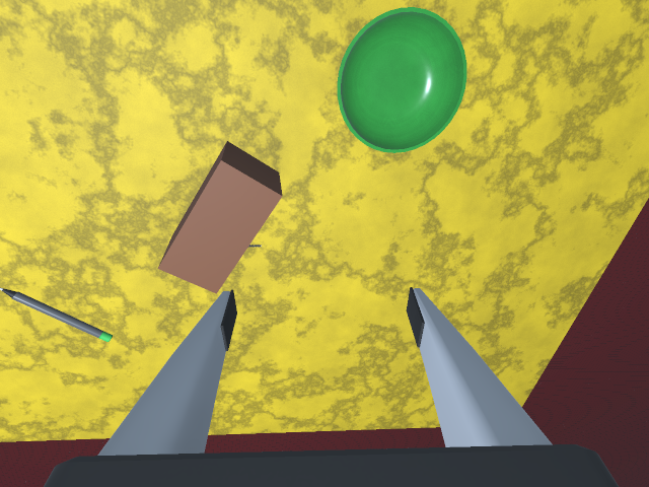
left/right shift for the pen @ column 58, row 315 (meters) = left 0.276
pixel column 453, row 268 side-to-side offset relative to the gripper (meters) = right 0.165
gripper lateral delta to the bowl @ column 402, row 79 (meters) = right 0.077
pixel column 534, row 206 left or right of hand = right
fingertips → pixel column 91, row 260 (meters) = 0.340
